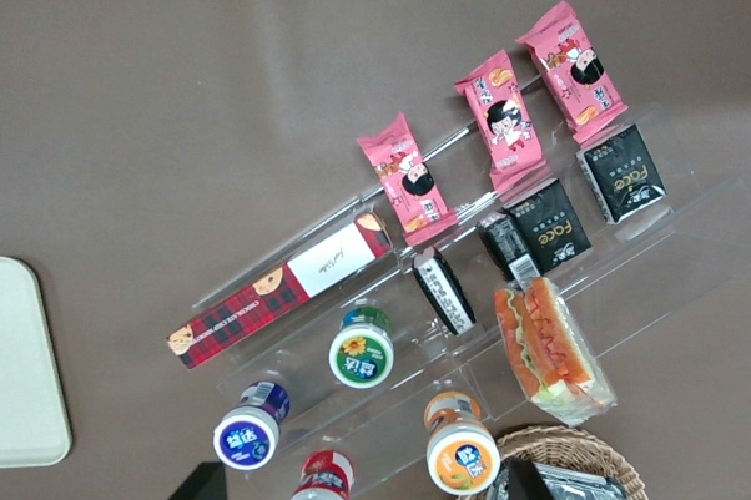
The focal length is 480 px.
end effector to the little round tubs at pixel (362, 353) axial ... 258 mm
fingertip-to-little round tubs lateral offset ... 26 mm to the left
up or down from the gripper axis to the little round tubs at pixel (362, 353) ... down
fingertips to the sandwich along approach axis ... 197 mm
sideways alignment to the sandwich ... 117 mm to the right
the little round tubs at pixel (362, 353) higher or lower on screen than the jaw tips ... higher
